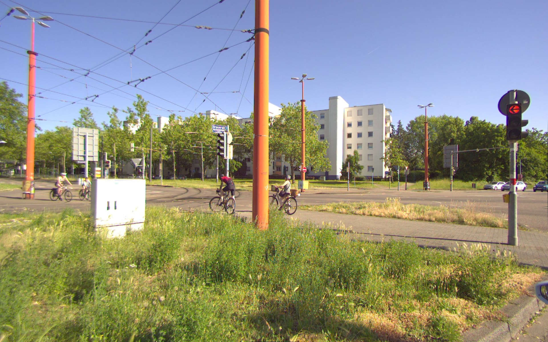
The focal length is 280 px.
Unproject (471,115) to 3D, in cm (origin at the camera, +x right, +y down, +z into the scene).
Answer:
(5339, -1505, 7666)

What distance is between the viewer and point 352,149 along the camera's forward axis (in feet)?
239

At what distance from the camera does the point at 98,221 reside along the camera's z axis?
6494 mm

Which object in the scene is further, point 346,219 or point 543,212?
point 543,212

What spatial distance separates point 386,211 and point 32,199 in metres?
20.6

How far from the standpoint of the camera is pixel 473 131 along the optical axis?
58.4 m

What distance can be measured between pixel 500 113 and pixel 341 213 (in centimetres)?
617

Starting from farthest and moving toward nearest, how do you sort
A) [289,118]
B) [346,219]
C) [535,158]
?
[535,158] → [289,118] → [346,219]

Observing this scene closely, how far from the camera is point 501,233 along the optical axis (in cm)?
754

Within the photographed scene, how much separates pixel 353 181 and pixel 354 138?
1729cm

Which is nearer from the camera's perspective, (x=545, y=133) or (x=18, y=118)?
(x=18, y=118)

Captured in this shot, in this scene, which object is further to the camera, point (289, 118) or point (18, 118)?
point (18, 118)

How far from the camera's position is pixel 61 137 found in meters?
61.6

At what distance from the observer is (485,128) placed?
57.0 m

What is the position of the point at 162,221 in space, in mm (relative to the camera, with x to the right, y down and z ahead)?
(-3136, 1266, 7732)

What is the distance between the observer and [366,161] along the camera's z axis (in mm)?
70935

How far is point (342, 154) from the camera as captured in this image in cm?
7374

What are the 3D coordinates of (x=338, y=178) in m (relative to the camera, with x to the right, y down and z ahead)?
(15.33, 1.20, 69.27)

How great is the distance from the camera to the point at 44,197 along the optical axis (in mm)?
19486

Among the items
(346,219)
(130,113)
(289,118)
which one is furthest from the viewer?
(289,118)

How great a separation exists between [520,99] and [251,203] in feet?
22.7

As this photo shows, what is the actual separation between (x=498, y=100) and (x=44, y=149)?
8717 centimetres

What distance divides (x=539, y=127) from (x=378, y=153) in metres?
40.0
